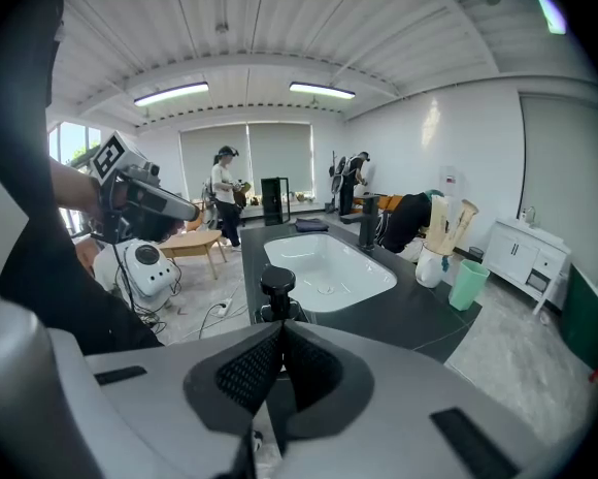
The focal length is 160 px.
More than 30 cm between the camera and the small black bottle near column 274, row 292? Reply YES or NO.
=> NO.
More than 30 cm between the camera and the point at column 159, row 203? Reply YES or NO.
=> NO.
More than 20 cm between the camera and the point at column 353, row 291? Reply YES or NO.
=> YES.
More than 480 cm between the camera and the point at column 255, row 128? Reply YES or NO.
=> NO.
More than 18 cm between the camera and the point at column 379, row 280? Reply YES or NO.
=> YES.
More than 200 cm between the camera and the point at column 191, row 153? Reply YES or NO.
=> YES.
